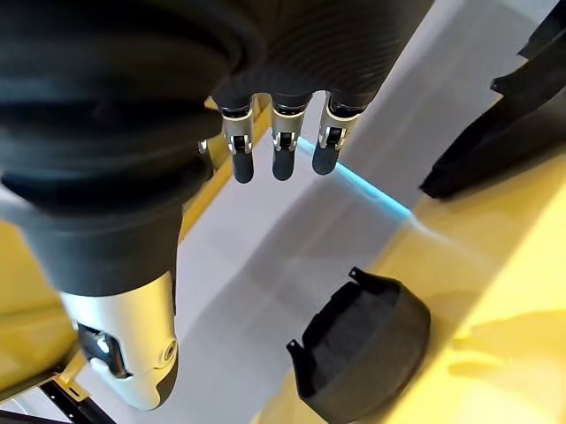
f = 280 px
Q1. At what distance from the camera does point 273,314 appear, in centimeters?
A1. About 80.8 cm.

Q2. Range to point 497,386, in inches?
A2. About 4.8 in.

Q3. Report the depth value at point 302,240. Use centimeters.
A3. About 81.9 cm.

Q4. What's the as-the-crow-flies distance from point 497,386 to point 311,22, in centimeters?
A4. About 16.0 cm.

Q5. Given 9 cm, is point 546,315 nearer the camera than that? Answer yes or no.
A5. No.

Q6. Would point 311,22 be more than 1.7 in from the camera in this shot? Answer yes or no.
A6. Yes.

